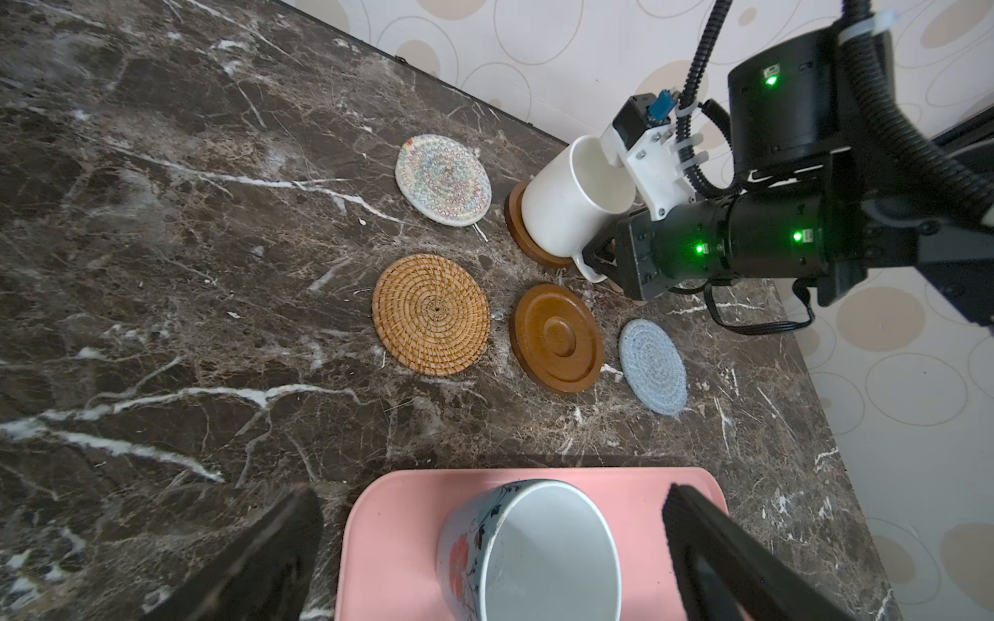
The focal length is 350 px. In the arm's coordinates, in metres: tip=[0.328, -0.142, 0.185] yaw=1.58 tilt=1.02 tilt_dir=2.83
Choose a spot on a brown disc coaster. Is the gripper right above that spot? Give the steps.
Brown disc coaster: pixel (557, 343)
Where the gripper would land: (367, 508)
Error right in the picture ≈ 0.165 m
Error up in the picture ≈ 0.137 m
Picture right, in the arm's axes = (cos(yaw), sin(yaw)) = (cos(1.58), sin(1.58)) = (-0.009, 1.000)
Picture up, in the arm's axes = (-sin(yaw), cos(yaw)) = (-1.000, -0.009)
Move = error right * picture right + error up * picture up = 0.165 * (-0.009, 1.000) + 0.137 * (-1.000, -0.009) = (-0.138, 0.164) m
New position = tip + move = (0.328, -0.142) + (-0.138, 0.164) = (0.190, 0.022) m
Distance to move = sqrt((-0.138)^2 + 0.164^2) = 0.214 m
Lined up (within 0.02 m)? 0.214 >= 0.02, so no
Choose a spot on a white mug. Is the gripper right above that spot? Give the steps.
White mug: pixel (581, 192)
Where the gripper would land: (367, 508)
Error right in the picture ≈ 0.136 m
Error up in the picture ≈ 0.240 m
Picture right, in the arm's axes = (cos(yaw), sin(yaw)) = (cos(1.58), sin(1.58)) = (-0.009, 1.000)
Picture up, in the arm's axes = (-sin(yaw), cos(yaw)) = (-1.000, -0.009)
Move = error right * picture right + error up * picture up = 0.136 * (-0.009, 1.000) + 0.240 * (-1.000, -0.009) = (-0.241, 0.134) m
New position = tip + move = (0.328, -0.142) + (-0.241, 0.134) = (0.087, -0.008) m
Distance to move = sqrt((-0.241)^2 + 0.134^2) = 0.276 m
Lined up (within 0.02 m)? 0.276 >= 0.02, so no
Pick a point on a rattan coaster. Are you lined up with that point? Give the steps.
Rattan coaster: pixel (429, 300)
Where the gripper would land: (367, 508)
Error right in the picture ≈ 0.029 m
Error up in the picture ≈ 0.151 m
Picture right, in the arm's axes = (cos(yaw), sin(yaw)) = (cos(1.58), sin(1.58)) = (-0.009, 1.000)
Picture up, in the arm's axes = (-sin(yaw), cos(yaw)) = (-1.000, -0.009)
Move = error right * picture right + error up * picture up = 0.029 * (-0.009, 1.000) + 0.151 * (-1.000, -0.009) = (-0.151, 0.028) m
New position = tip + move = (0.328, -0.142) + (-0.151, 0.028) = (0.177, -0.114) m
Distance to move = sqrt((-0.151)^2 + 0.028^2) = 0.154 m
Lined up (within 0.02 m)? 0.154 >= 0.02, so no
